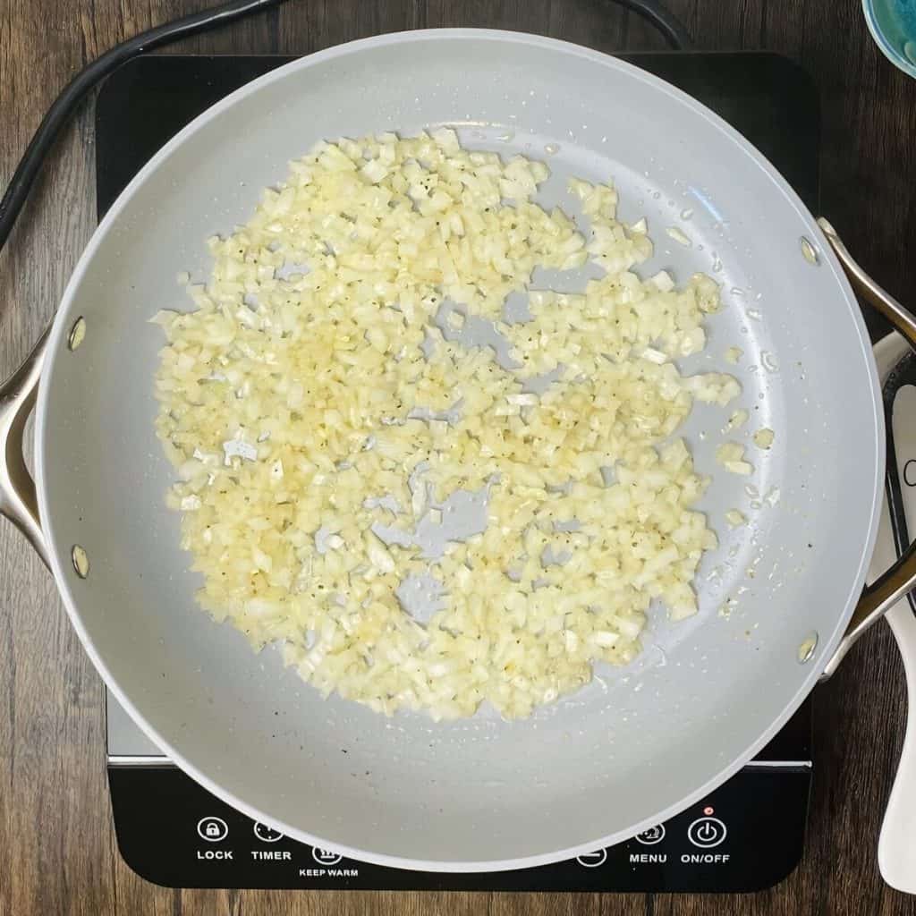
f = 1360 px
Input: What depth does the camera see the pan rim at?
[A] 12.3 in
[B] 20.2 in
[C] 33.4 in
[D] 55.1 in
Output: B
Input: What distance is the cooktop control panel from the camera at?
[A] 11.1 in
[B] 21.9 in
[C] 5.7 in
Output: B
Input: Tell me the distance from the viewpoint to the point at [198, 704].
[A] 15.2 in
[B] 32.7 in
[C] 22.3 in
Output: C
